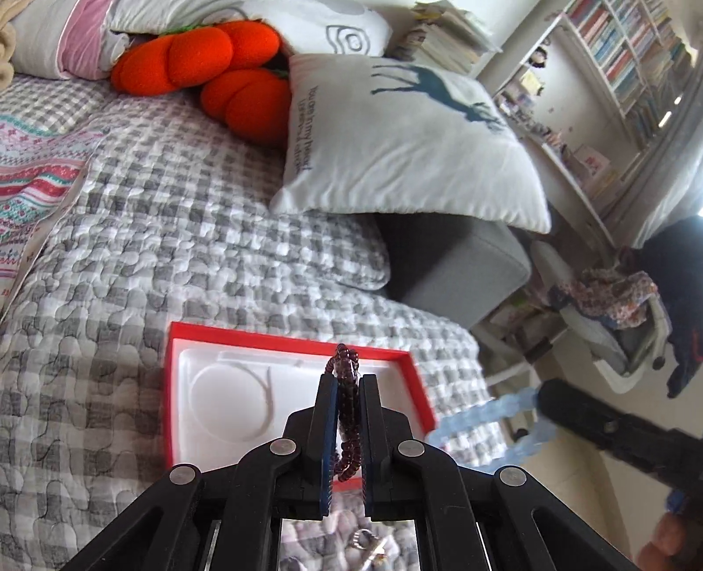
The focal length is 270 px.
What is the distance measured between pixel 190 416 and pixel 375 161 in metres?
0.343

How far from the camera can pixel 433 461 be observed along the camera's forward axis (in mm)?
72

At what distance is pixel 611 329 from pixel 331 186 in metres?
0.810

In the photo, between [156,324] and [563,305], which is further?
[563,305]

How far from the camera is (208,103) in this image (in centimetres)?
48.2

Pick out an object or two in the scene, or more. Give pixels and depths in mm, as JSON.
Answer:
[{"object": "box", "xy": [176, 378], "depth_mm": 154}]

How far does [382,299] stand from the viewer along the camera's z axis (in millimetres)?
398

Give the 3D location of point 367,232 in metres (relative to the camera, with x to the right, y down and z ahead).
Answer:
(0.023, -0.100, 0.511)

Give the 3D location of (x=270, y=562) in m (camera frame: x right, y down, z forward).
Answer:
(-0.017, 0.054, 0.047)

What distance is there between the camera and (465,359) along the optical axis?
1.329 feet

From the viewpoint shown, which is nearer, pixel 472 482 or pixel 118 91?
pixel 472 482

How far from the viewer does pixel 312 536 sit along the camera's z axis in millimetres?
168

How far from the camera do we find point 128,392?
165mm

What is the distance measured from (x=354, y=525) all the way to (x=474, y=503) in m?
0.172

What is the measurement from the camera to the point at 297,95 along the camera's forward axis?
42.0cm

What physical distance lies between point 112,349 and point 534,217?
50.7 cm

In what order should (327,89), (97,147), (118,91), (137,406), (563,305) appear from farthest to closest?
(563,305) → (118,91) → (327,89) → (97,147) → (137,406)

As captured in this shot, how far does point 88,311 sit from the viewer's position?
17.6 cm
